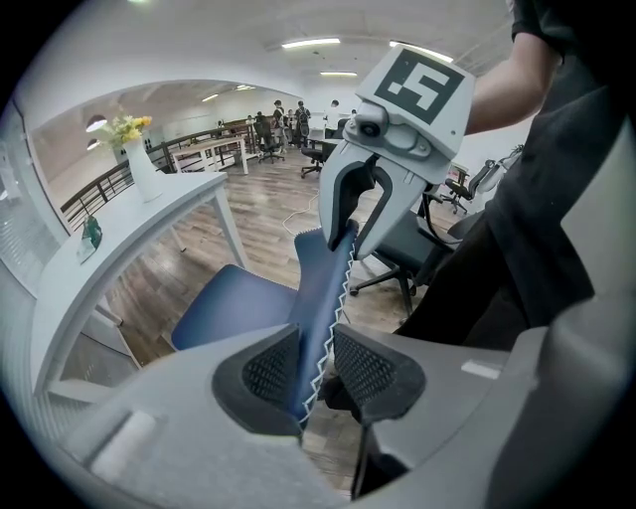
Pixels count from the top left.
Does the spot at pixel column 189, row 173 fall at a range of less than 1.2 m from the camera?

Yes

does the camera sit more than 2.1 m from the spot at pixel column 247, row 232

No

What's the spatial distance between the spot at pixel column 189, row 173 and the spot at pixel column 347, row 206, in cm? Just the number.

82.2

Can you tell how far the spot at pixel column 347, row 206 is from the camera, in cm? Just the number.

16.0

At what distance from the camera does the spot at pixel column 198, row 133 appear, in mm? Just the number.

2371

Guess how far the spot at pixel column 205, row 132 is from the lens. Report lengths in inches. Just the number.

98.7

